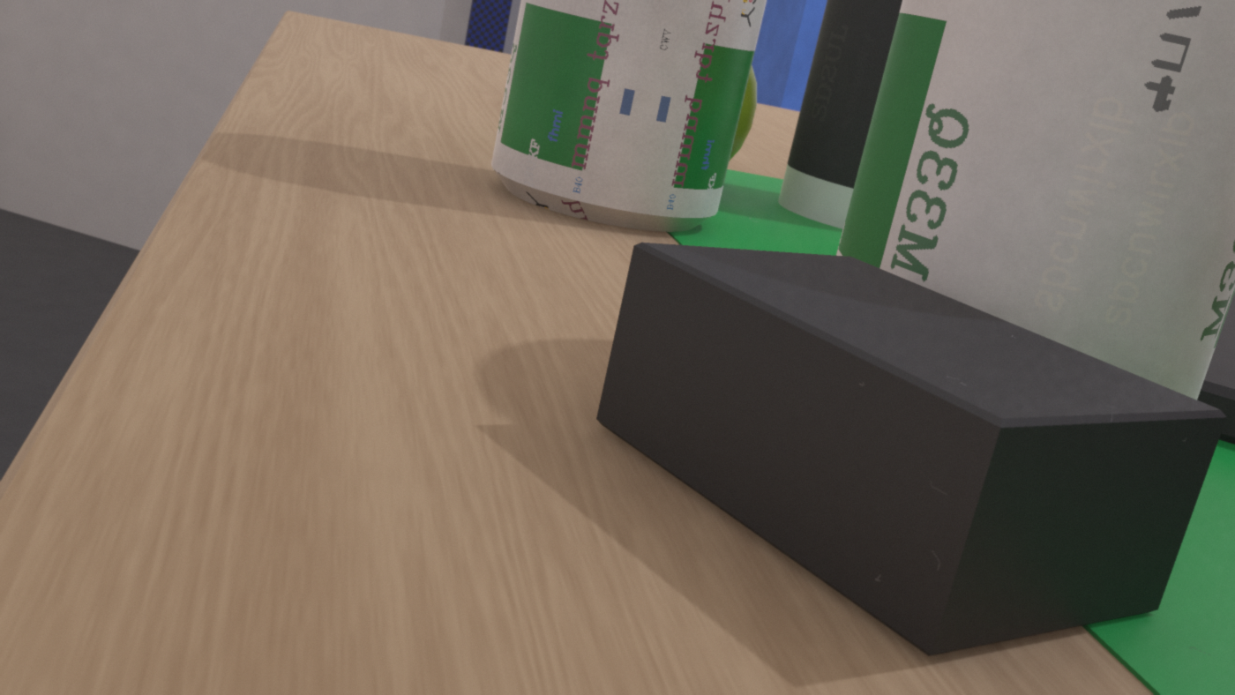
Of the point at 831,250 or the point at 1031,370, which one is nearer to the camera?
the point at 1031,370

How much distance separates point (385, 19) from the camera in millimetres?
3142

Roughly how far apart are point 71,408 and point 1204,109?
0.595ft

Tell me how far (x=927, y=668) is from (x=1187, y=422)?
50mm

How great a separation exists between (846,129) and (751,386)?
0.990 feet

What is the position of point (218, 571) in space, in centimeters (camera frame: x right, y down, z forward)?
(-4.4, 2.5, 14.4)

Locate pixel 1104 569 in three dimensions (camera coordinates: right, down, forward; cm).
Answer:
(6.5, 3.0, 17.4)

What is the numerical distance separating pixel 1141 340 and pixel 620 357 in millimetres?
92

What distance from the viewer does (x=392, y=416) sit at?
0.201 m

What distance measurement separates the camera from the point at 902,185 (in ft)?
0.779

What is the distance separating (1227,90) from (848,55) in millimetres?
258

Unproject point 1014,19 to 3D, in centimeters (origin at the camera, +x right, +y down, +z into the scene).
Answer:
(6.7, -5.5, 21.9)

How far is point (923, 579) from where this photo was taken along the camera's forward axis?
15.9cm

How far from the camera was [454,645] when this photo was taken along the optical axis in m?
0.140

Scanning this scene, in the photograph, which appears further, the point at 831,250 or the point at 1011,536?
the point at 831,250

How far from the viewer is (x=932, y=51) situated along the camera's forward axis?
0.762 ft

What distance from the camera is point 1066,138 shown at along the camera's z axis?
21.8cm

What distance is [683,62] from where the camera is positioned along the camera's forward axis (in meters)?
0.370

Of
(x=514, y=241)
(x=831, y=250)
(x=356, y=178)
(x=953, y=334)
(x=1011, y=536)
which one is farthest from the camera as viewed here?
(x=831, y=250)

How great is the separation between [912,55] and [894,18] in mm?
228

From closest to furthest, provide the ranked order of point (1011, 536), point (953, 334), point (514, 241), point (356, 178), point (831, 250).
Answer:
point (1011, 536) < point (953, 334) < point (514, 241) < point (356, 178) < point (831, 250)

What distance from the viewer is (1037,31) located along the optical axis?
217 millimetres

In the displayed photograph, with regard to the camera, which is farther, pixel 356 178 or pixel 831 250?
pixel 831 250
